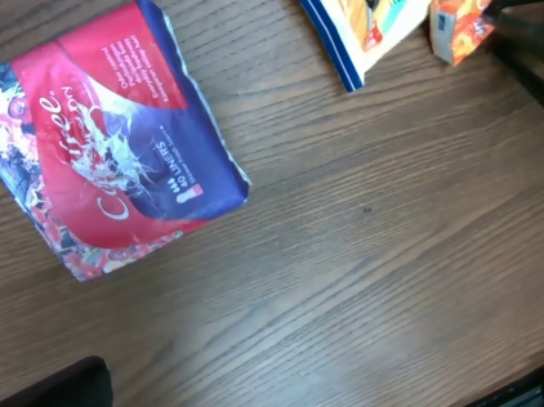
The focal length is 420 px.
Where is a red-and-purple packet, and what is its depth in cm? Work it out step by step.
Position in the image: (102, 147)
Endpoints: (49, 42), (153, 250)
Size in the image = √((153 − 49)² + (250 − 42)²) = 233 px
Actual size ≈ 12.6 cm
Depth = focal length × actual size / size in the image = 420 × 12.6 / 233 = 22.7 cm
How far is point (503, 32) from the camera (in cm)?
29.9
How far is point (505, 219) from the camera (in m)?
0.391
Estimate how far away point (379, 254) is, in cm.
36.6
